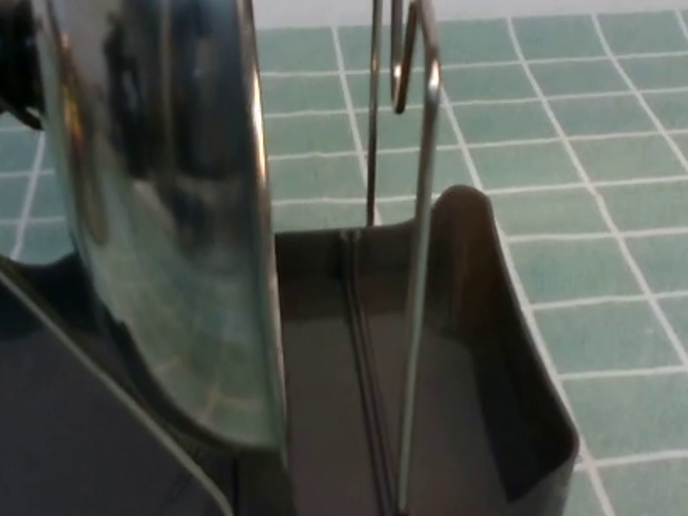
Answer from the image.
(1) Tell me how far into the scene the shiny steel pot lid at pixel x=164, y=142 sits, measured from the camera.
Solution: approximately 193 millimeters
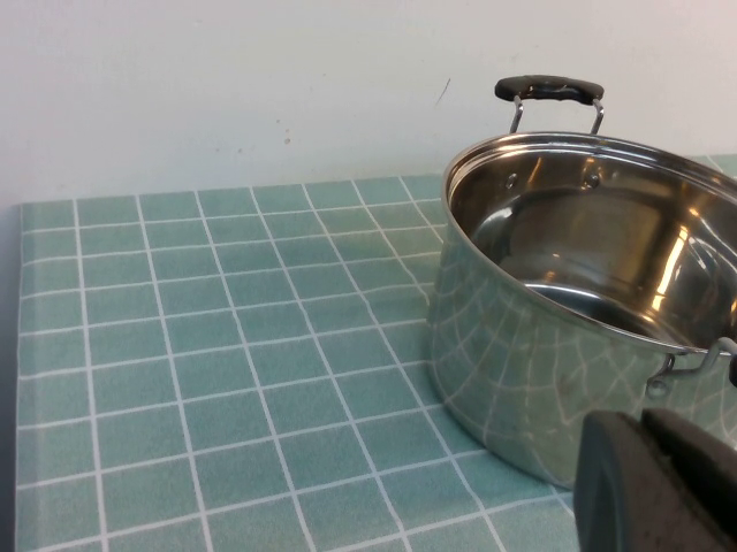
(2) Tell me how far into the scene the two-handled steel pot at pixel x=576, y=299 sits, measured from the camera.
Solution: approximately 545 millimeters
